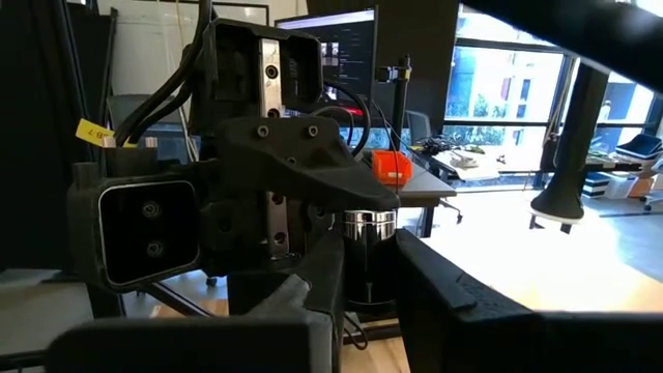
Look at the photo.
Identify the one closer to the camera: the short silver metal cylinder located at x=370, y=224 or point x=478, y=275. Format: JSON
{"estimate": "short silver metal cylinder located at x=370, y=224"}

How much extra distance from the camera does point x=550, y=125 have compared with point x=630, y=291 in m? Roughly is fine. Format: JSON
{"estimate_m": 2.8}

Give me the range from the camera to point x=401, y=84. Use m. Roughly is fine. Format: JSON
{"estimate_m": 1.3}

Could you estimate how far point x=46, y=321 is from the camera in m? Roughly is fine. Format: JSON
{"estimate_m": 1.7}

